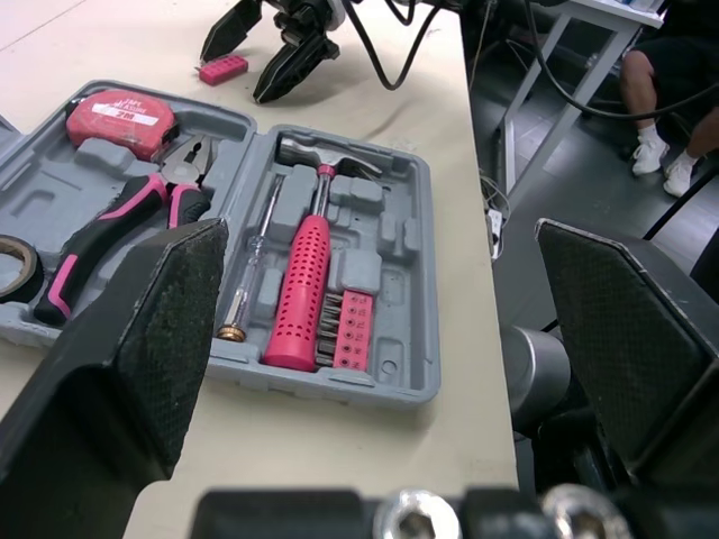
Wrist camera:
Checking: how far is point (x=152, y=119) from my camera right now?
It's 11.3 in away.
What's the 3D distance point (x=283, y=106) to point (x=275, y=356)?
Straight line: 10.4 in.
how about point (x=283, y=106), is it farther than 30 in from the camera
no
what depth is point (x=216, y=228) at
Point (x=216, y=228) sits about 3.8 in away.
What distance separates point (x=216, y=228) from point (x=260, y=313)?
Somewhere around 4.8 in.
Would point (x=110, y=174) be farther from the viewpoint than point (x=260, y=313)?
yes
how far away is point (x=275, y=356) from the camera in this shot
That's 7.5 in.
